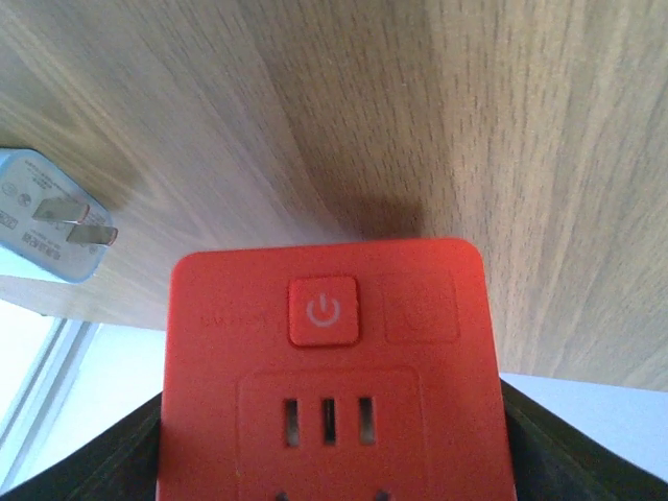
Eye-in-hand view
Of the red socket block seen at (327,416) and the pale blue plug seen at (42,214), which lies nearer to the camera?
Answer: the red socket block
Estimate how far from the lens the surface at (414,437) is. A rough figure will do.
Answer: around 7 cm
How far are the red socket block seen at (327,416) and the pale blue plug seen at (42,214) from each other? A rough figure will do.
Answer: around 10 cm
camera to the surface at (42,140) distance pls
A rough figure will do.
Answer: around 11 cm
